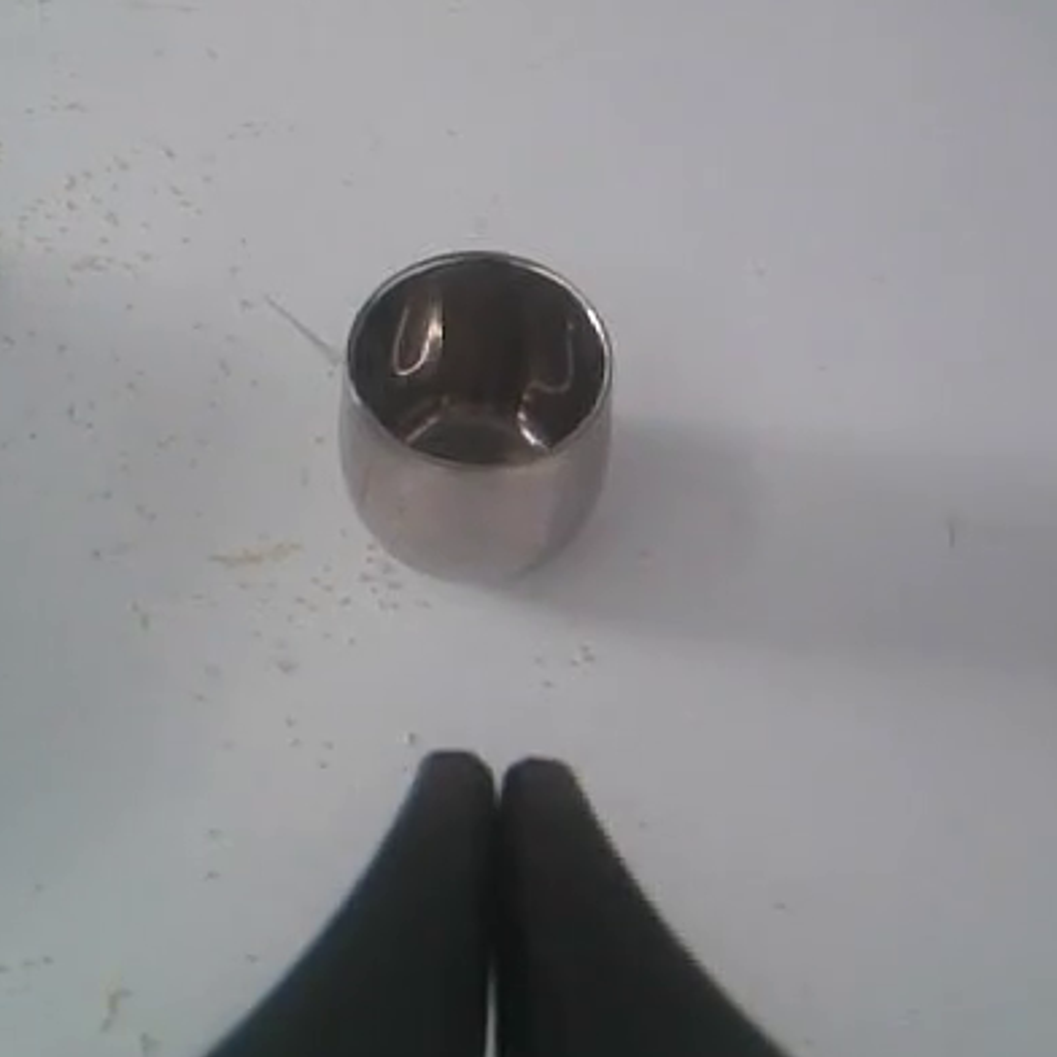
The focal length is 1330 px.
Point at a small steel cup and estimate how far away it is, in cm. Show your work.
Position in the image: (475, 403)
Edge pixels: (468, 578), (481, 255)
Size in the image = sqrt((481 - 468)^2 + (578 - 255)^2) = 323 px
True size ≈ 9.0 cm
Distance from the camera = focal length * true size / size in the image = 1330 * 9.0 / 323 = 37.1 cm
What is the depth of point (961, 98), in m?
0.496
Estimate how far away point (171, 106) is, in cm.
47.9
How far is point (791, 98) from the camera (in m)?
0.493
